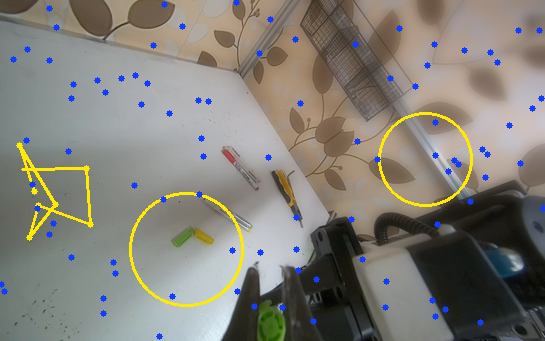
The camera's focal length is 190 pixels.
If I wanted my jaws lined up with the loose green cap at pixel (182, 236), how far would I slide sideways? Left 15.9 cm
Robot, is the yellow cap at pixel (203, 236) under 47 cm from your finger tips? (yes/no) Yes
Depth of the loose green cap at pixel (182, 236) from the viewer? 34.4 cm
